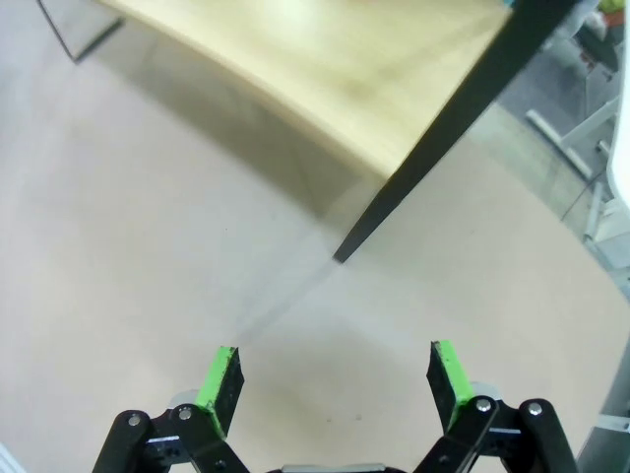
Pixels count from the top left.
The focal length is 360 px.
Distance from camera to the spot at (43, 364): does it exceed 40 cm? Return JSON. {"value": false}
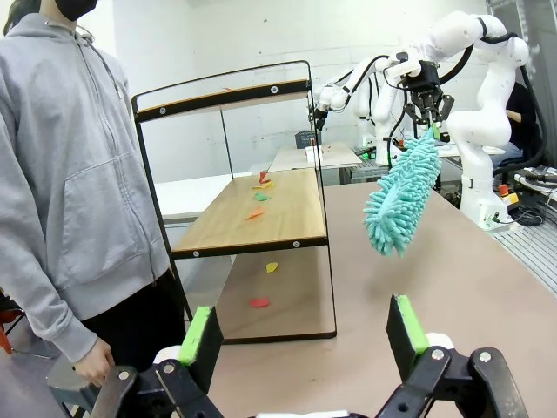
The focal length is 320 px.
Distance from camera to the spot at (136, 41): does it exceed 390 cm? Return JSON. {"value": false}
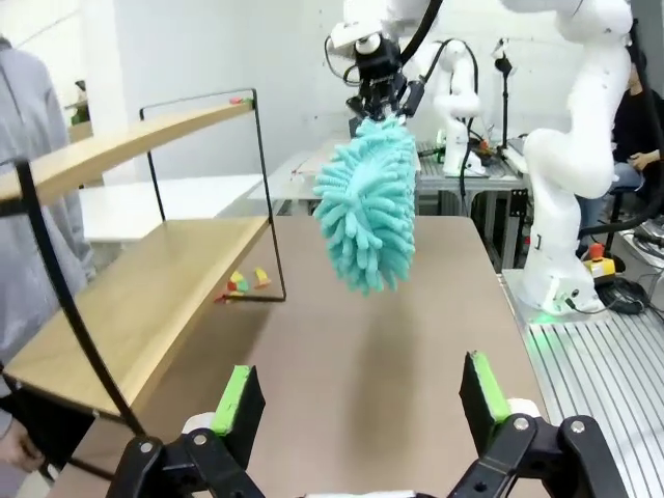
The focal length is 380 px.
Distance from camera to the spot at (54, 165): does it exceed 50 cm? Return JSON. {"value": false}
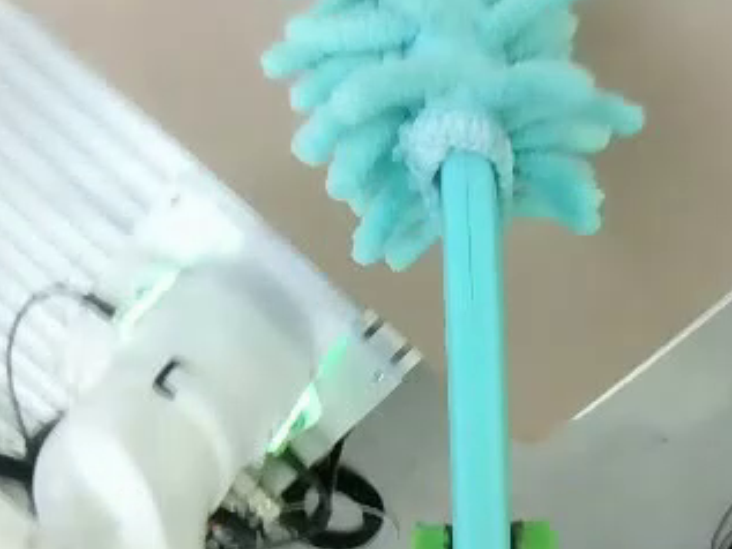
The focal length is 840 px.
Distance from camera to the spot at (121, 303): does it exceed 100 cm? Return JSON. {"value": false}
